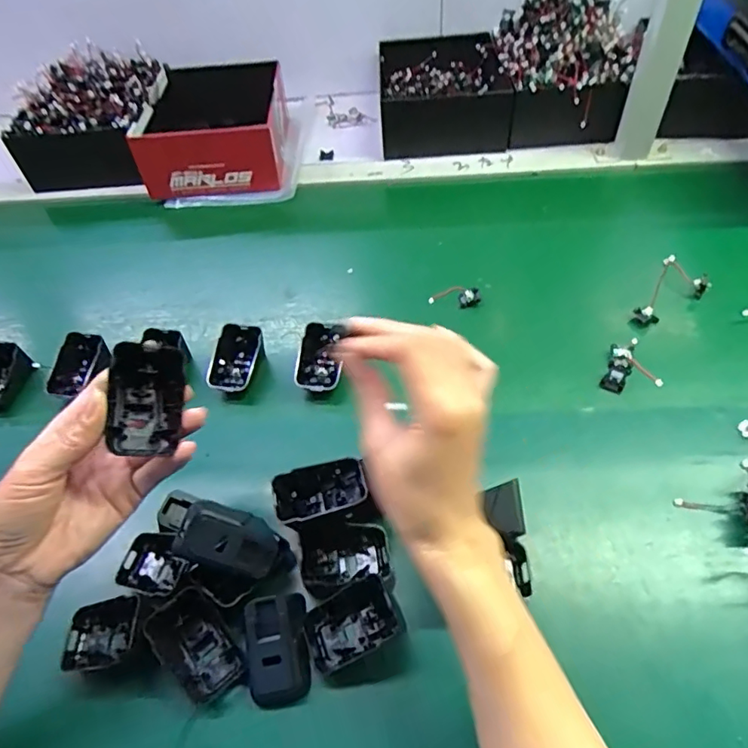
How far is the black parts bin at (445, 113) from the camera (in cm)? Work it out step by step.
Edges: (380, 95), (513, 95)
Physical size: about 20.2 cm
Apparent size = 513 - 380 = 133 px
Focal length: about 530 px
Distance from the camera = focal length * physical size / apparent size = 530 * 20.2 / 133 = 80.5 cm
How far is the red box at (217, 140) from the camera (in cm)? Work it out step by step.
Edges: (127, 134), (288, 134)
Physical size: about 23.6 cm
Apparent size = 288 - 127 = 161 px
Distance from the camera = focal length * physical size / apparent size = 530 * 23.6 / 161 = 77.7 cm
